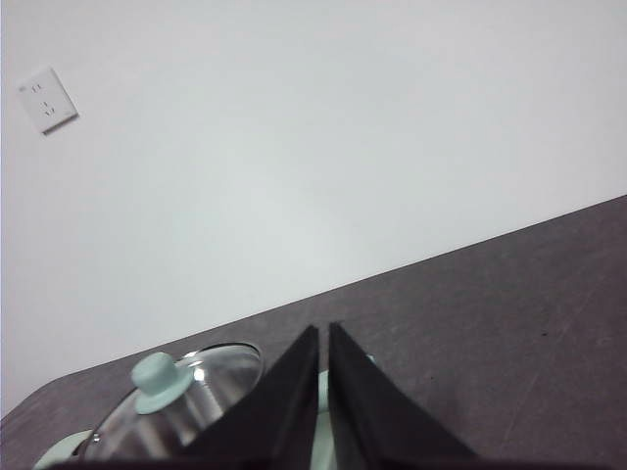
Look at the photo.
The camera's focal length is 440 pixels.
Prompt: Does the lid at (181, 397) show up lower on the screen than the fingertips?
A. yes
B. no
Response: A.

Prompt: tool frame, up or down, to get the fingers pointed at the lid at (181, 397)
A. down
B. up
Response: A.

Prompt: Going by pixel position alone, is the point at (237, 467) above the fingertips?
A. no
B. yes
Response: A.

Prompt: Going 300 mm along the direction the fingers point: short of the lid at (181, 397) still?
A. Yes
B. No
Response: B.

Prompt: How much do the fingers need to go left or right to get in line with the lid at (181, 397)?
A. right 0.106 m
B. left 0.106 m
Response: B.

